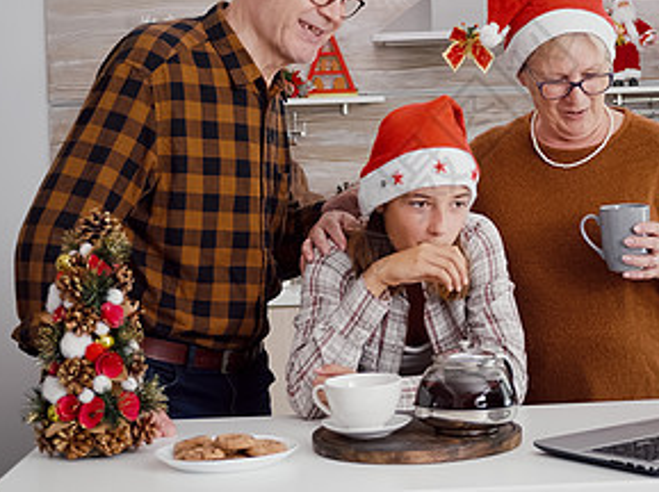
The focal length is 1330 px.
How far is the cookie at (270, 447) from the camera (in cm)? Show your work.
Endpoints: (250, 448), (287, 447)
Actual size ~ 4.4 cm
Apparent size = sqrt((287 - 250)**2 + (448 - 447)**2) = 37 px
Depth = focal length * actual size / apparent size = 1330 * 4.4 / 37 = 158.2 cm
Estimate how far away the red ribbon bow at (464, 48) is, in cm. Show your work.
Endpoints: (442, 54), (492, 54)
Actual size ~ 11.5 cm
Apparent size = 492 - 442 = 50 px
Depth = focal length * actual size / apparent size = 1330 * 11.5 / 50 = 305.9 cm
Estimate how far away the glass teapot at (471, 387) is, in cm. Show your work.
Endpoints: (414, 396), (516, 396)
Actual size ~ 12.7 cm
Apparent size = 516 - 414 = 102 px
Depth = focal length * actual size / apparent size = 1330 * 12.7 / 102 = 165.6 cm
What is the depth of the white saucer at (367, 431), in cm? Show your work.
Endpoints: (319, 426), (412, 419)
Actual size ~ 11.5 cm
Apparent size = sqrt((412 - 319)**2 + (426 - 419)**2) = 93 px
Depth = focal length * actual size / apparent size = 1330 * 11.5 / 93 = 164.5 cm
